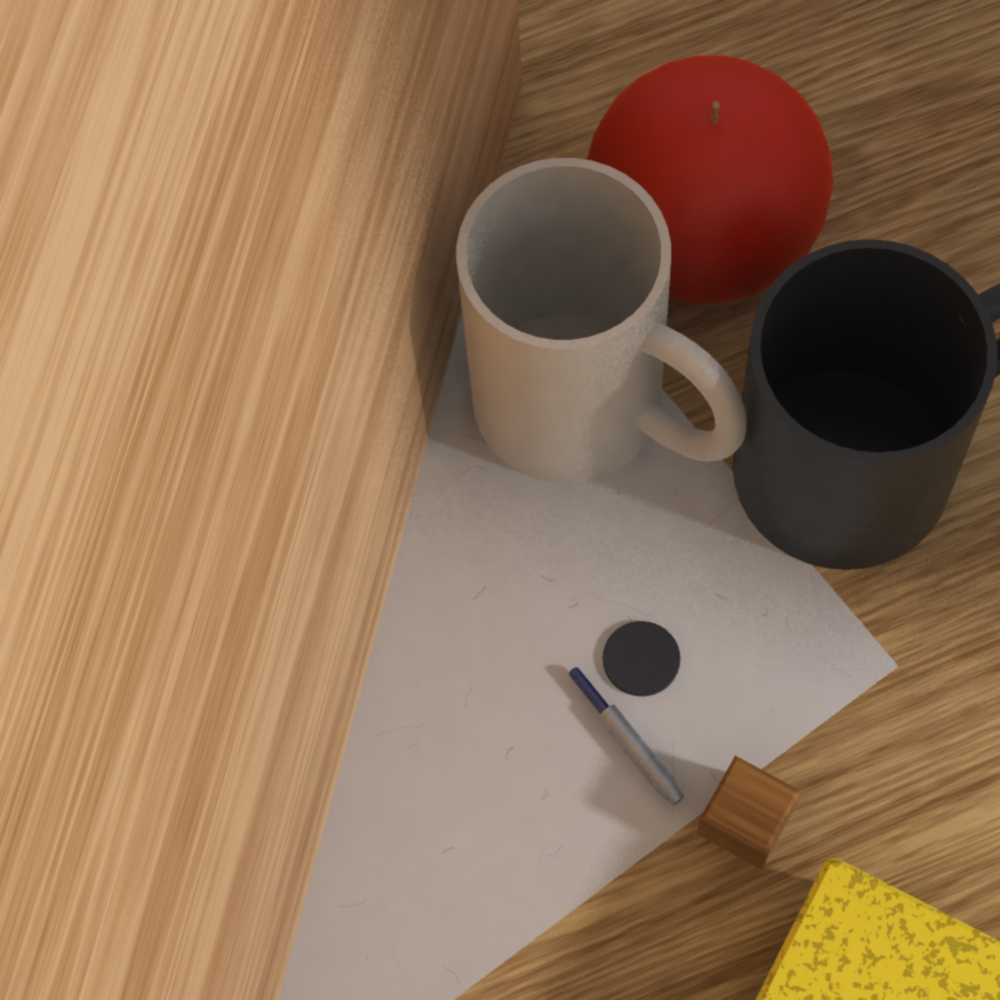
Question: Where along the depth axis is the mug at x=572, y=284, counting from the camera? A rough figure will do. Say it as you would aloud.
Answer: Seven hundred ninety millimetres.

Question: depth from camera for pixel x=430, y=406
A rough figure will do. Say it as you would aloud.
Answer: Seven hundred ninety-one millimetres.

Question: how far away is the coin at x=641, y=658 from the camera in this shot
A rough figure will do. Say it as you would aloud.
Answer: Seven hundred sixty-six millimetres.

